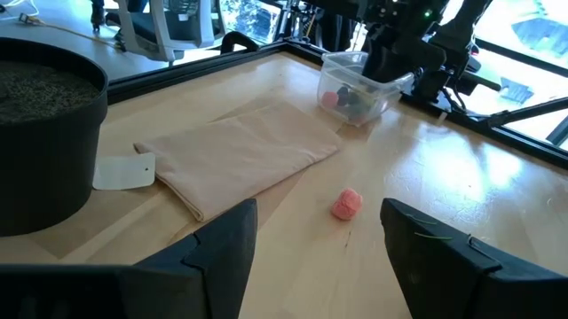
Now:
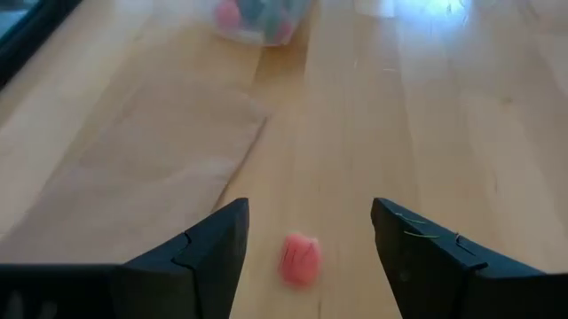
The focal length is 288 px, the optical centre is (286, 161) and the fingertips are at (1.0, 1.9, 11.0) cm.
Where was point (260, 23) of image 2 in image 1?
[348, 110]
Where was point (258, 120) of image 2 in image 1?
[336, 146]
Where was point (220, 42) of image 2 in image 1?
[321, 111]
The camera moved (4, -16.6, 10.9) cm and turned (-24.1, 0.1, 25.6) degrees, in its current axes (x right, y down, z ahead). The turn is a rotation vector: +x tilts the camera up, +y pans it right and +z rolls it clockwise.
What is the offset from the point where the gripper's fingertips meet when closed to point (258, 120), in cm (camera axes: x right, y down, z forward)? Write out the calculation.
Same point in image 1: (336, 146)
Lens distortion: small
Corrected for the turn = (336, 146) rotated by (24.1, -0.1, -25.6) degrees = (300, -6)
Parallax in y = -6 - 120 = -126 px
Pixels from centre = -6 - 161 = -167 px
Depth = (focal length * move down - pixels from centre * move ahead) / parallax = (288 * (-16.6) - (-167) * 10.9) / (-126) = (-4780.8 - (-1820.3)) / (-126) = -2960.5 / (-126) = 23.5 cm
Right of the camera = (x - centre x) * depth / focal length = (258 - 286) * 23.5 / 288 = -2.3 cm
Down from the camera = (y - centre y) * depth / focal length = (120 - 161) * 23.5 / 288 = -3.3 cm
From the fingertips = (right, down, depth) - fingertips = (-2.3, -3.3, 23.5) - (1.0, 1.9, 11.0) = (-3.3, -5.2, 12.5) cm
If I closed now, would that point be between the fingertips? no
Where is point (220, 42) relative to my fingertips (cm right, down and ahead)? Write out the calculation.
Same point in image 1: (321, 111)
Lens distortion: small
Corrected for the turn = (321, 111) rotated by (24.1, -0.1, -25.6) degrees = (267, -42)
Parallax in y = -42 - 42 = -84 px
Pixels from centre = -42 - 161 = -203 px
Depth = (focal length * move down - pixels from centre * move ahead) / parallax = (288 * (-16.6) - (-203) * 10.9) / (-84) = (-4780.8 - (-2212.7)) / (-84) = -2568.1 / (-84) = 30.6 cm
Right of the camera = (x - centre x) * depth / focal length = (220 - 286) * 30.6 / 288 = -7.0 cm
Down from the camera = (y - centre y) * depth / focal length = (42 - 161) * 30.6 / 288 = -12.6 cm
From the fingertips = (right, down, depth) - fingertips = (-7.0, -12.6, 30.6) - (1.0, 1.9, 11.0) = (-8.0, -14.5, 19.6) cm
If I closed now, would that point be between the fingertips? no
